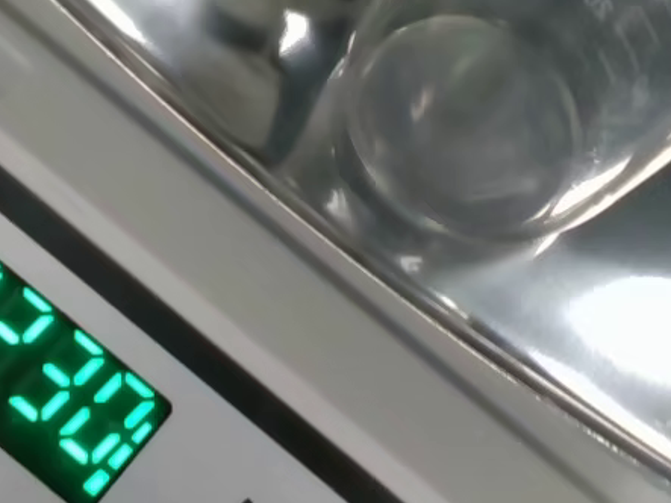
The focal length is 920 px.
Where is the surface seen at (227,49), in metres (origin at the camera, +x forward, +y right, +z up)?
(0.163, -0.019, 0.036)

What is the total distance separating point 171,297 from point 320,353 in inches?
1.11

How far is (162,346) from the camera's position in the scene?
0.16m

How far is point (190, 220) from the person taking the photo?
0.17 metres

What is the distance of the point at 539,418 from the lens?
16.8cm

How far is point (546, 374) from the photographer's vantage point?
0.15 metres

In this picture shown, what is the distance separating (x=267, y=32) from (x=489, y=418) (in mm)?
80

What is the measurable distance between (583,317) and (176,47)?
8.4cm

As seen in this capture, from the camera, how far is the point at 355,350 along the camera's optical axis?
0.540 feet

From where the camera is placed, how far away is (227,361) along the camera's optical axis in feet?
0.53

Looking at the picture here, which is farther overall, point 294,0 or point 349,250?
point 294,0

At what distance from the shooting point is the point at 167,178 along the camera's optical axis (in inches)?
6.53

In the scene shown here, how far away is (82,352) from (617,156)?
0.10m

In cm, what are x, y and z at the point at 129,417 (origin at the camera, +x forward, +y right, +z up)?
(16.2, -3.7, -3.0)

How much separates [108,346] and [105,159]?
0.03 metres

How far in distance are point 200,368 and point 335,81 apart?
0.06 m

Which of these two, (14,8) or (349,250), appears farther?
(14,8)

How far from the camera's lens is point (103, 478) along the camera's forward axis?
16.2 cm

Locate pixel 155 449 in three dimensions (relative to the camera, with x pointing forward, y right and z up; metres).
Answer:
(0.162, -0.032, -0.035)

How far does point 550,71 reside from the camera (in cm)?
17.9
